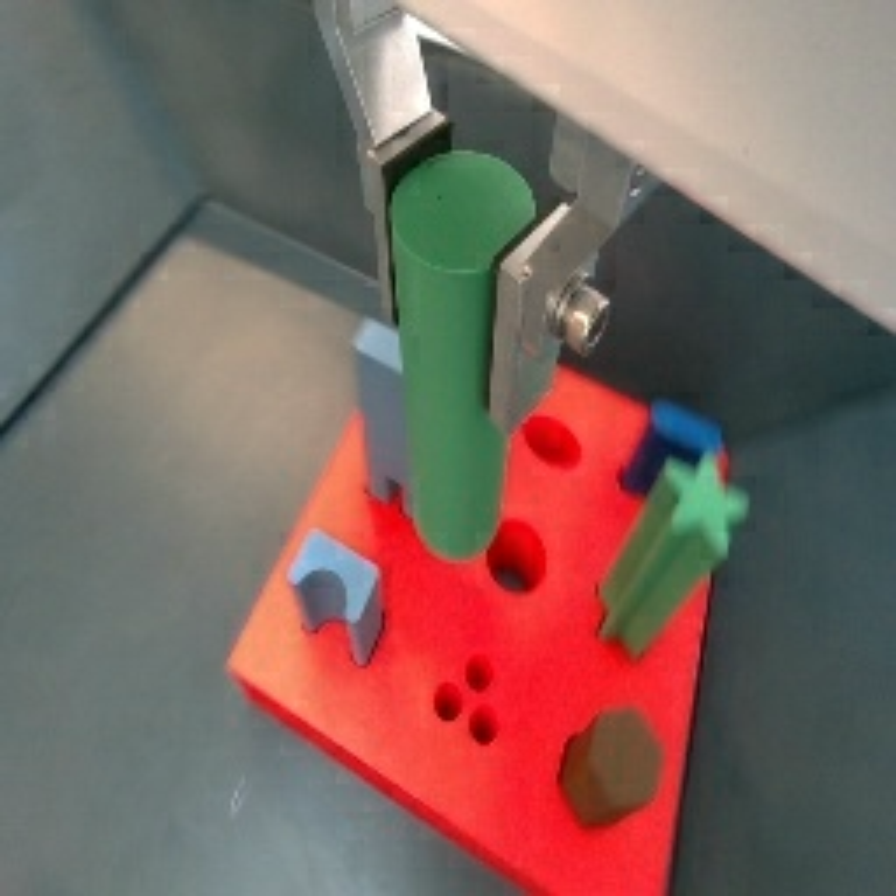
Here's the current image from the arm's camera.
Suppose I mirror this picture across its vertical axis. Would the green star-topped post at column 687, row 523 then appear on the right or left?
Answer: left
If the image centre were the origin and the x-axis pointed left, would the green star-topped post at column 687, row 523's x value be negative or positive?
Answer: negative
